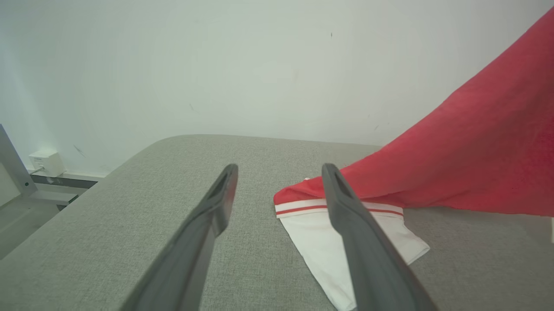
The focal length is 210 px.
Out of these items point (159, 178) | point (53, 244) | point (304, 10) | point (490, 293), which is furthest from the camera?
point (304, 10)

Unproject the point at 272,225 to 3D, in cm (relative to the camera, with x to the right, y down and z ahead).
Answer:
(-0.7, 7.6, 25.6)

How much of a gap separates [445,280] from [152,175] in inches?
16.53

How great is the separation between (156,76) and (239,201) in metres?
0.547

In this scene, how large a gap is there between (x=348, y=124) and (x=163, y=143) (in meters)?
0.520

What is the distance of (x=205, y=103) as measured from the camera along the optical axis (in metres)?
0.644

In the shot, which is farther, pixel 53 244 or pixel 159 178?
pixel 159 178

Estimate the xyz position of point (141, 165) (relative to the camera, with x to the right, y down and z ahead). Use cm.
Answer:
(-25.3, 0.3, 38.4)

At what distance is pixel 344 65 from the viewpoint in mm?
581

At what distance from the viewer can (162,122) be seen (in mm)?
675

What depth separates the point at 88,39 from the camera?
576 millimetres

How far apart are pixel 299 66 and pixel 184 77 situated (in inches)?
13.45

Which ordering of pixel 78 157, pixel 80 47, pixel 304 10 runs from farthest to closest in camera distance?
pixel 78 157, pixel 80 47, pixel 304 10

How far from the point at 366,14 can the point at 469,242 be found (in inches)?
22.14

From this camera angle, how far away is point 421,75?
58.3 cm

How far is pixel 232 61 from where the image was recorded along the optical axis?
1.933ft

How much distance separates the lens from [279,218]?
0.264 metres

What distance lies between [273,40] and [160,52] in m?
0.327

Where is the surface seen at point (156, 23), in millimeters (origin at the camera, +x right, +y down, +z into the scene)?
(-332, -386, 556)

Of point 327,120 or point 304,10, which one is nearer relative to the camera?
point 304,10

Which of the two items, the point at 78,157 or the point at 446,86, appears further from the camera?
the point at 78,157

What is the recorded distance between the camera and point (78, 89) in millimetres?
638

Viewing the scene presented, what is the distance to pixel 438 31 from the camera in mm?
535
